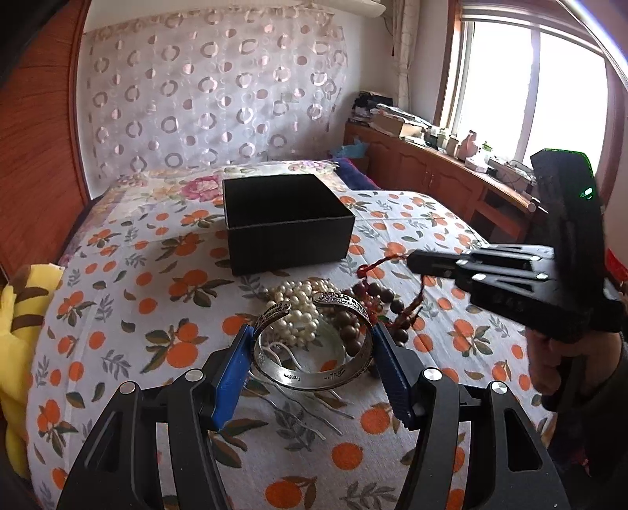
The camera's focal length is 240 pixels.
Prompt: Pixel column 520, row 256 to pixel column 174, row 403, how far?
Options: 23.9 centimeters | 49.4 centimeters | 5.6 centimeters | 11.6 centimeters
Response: 23.9 centimeters

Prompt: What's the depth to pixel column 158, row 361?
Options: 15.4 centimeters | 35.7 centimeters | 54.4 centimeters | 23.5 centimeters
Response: 15.4 centimeters

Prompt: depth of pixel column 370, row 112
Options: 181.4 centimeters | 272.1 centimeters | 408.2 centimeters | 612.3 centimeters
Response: 181.4 centimeters

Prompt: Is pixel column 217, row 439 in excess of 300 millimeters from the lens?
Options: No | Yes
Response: No

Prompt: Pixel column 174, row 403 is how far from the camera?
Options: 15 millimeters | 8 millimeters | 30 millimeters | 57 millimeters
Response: 57 millimeters

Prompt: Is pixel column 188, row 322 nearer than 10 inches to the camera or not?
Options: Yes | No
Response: Yes

